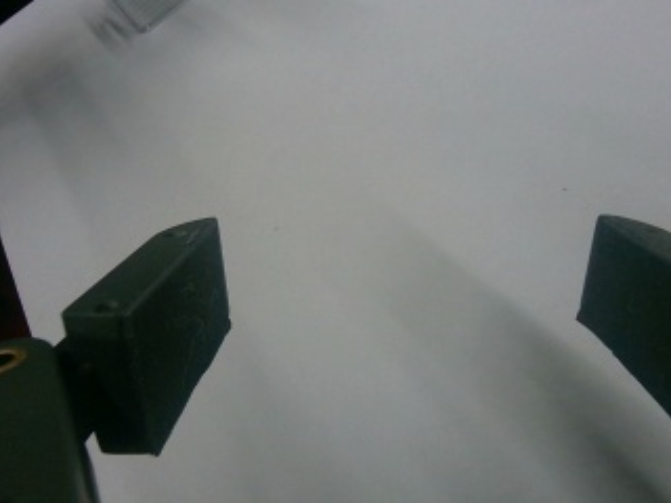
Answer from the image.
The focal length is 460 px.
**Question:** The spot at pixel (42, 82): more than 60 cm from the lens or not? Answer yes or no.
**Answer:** no

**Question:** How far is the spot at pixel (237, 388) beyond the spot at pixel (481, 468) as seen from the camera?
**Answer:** 4.3 cm

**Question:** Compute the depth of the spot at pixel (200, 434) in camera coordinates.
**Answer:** 15.5 cm

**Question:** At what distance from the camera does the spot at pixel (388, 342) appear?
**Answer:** 14.4 cm

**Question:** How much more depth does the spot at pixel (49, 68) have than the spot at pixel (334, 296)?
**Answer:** 22.0 cm

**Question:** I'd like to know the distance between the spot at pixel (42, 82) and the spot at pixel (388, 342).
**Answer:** 36.8 cm

